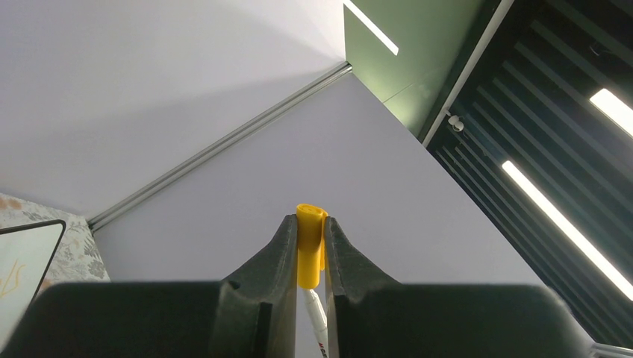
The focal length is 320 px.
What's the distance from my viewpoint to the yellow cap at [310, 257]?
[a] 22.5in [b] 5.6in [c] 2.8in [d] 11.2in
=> [b] 5.6in
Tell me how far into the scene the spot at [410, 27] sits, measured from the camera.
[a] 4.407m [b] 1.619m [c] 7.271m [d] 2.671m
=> [b] 1.619m
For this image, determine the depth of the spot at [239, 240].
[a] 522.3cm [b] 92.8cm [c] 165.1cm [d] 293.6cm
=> [b] 92.8cm
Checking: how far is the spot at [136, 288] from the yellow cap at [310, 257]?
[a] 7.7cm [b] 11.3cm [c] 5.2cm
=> [b] 11.3cm
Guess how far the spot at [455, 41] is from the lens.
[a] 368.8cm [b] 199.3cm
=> [b] 199.3cm
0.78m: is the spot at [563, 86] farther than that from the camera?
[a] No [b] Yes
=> [b] Yes
